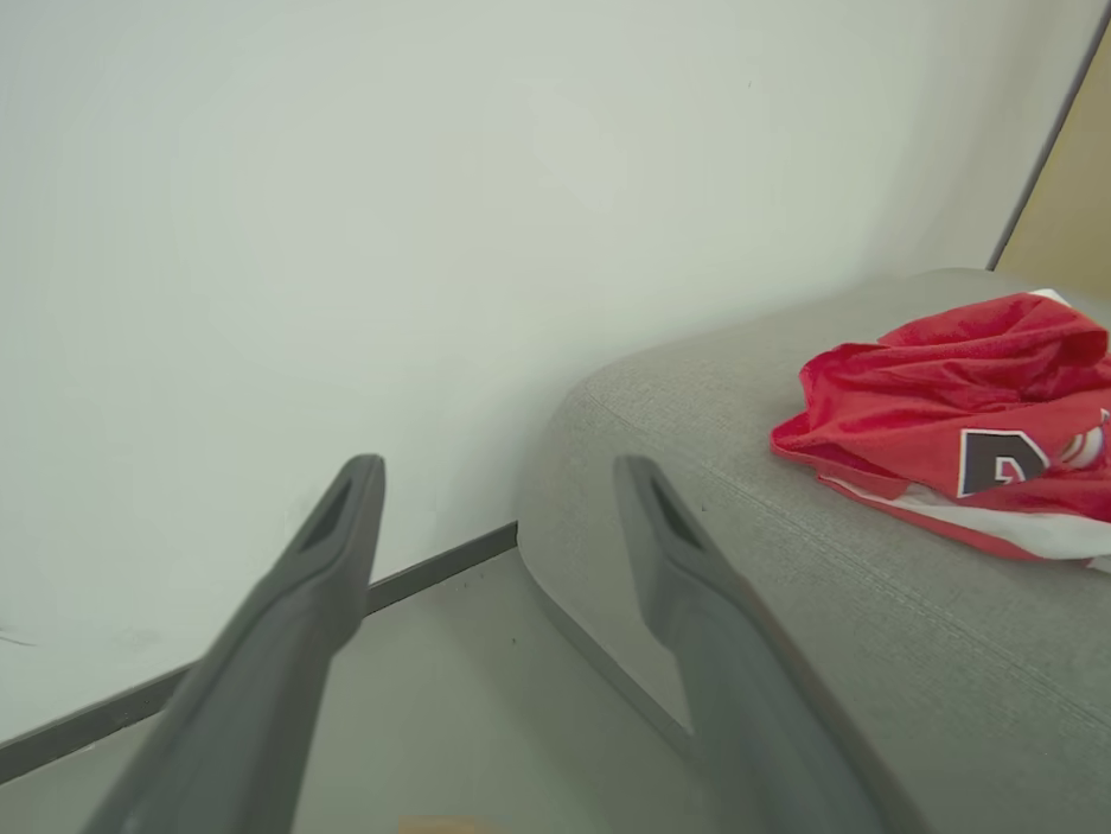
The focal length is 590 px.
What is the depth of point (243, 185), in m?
0.396
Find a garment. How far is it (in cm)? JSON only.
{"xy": [968, 426], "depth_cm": 34.2}
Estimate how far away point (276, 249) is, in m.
0.431
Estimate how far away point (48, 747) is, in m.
0.503
